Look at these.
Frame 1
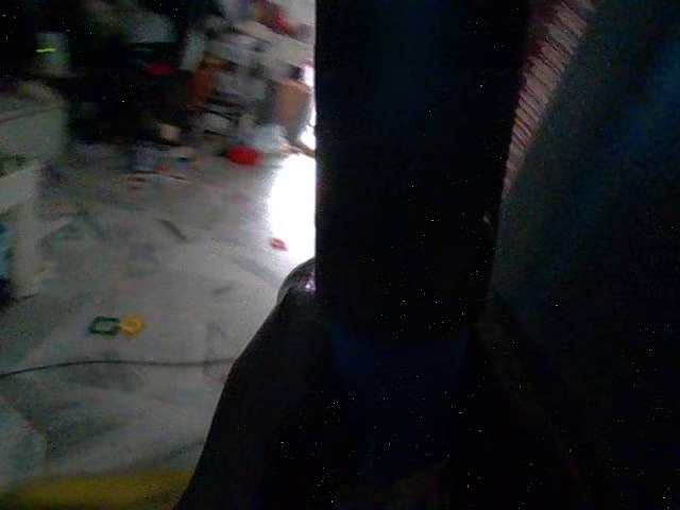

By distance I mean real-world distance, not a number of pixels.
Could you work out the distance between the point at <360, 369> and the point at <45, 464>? 1071 mm
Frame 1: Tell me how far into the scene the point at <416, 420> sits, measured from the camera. 65 mm
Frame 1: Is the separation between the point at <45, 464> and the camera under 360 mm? no
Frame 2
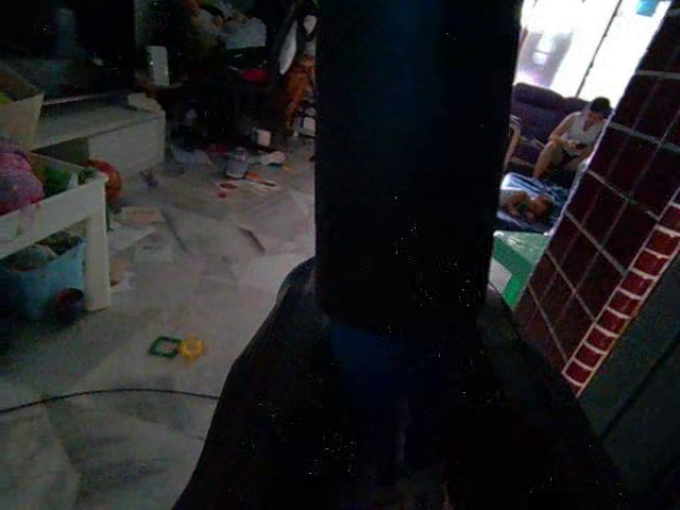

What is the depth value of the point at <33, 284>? 1088 mm
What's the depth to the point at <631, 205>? 388 mm
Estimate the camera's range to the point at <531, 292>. 549 mm
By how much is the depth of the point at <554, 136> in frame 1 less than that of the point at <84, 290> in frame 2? 607 mm
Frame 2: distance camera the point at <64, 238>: 1204 mm
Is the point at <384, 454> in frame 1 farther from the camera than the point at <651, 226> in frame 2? no
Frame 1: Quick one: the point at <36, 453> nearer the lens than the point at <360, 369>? no
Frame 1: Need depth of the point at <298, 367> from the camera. 60 mm
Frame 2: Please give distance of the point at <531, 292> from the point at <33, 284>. 1148 mm
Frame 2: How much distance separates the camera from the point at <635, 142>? 414 mm
